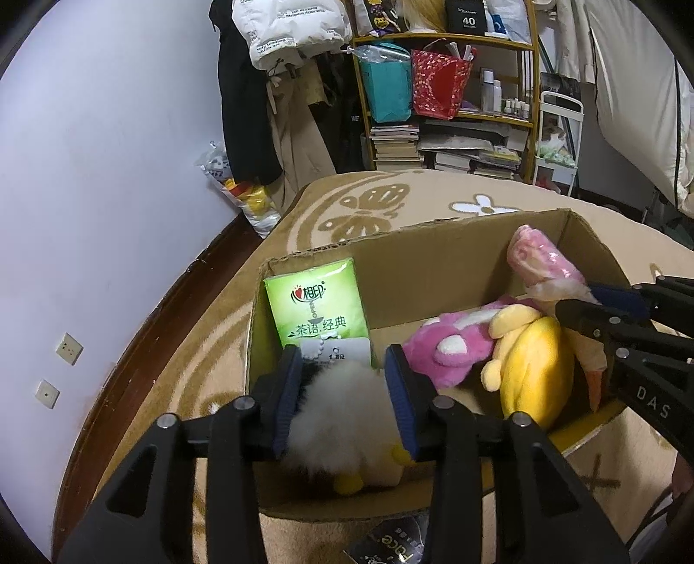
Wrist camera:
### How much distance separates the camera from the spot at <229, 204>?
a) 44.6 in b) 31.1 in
a)

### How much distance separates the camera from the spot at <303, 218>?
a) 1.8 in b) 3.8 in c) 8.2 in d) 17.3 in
d)

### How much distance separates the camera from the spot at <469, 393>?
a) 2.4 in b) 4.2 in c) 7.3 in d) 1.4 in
c)

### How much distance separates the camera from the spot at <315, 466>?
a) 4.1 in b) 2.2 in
a)

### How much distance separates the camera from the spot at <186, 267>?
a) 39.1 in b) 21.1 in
a)

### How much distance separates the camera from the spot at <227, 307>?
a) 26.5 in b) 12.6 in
b)

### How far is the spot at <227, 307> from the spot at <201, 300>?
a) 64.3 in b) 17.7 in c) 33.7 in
c)

